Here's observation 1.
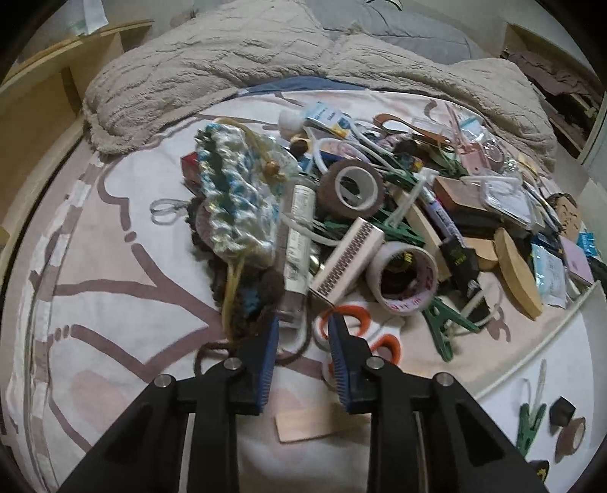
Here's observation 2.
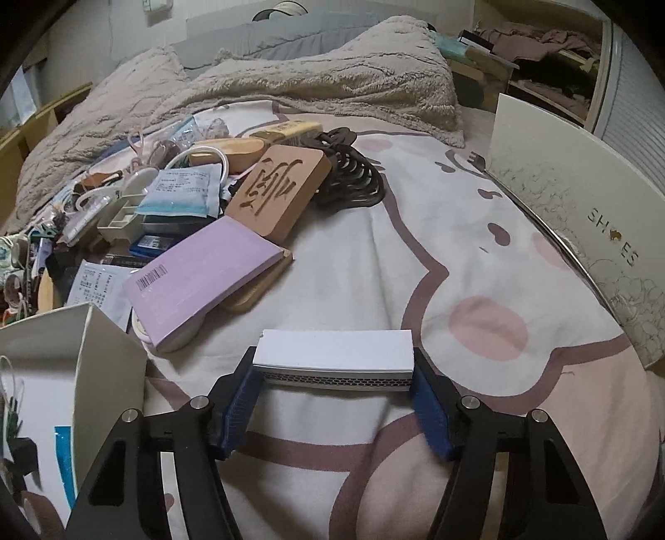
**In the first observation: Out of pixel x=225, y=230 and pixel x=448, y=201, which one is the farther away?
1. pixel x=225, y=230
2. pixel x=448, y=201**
2. pixel x=448, y=201

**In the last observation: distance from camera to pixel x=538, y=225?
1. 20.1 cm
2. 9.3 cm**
1. 20.1 cm

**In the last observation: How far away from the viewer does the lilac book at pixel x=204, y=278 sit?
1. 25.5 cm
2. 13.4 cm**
2. 13.4 cm

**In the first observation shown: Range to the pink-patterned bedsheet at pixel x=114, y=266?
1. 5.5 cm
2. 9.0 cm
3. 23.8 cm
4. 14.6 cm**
4. 14.6 cm

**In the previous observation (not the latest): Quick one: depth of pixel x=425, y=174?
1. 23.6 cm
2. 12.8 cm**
1. 23.6 cm

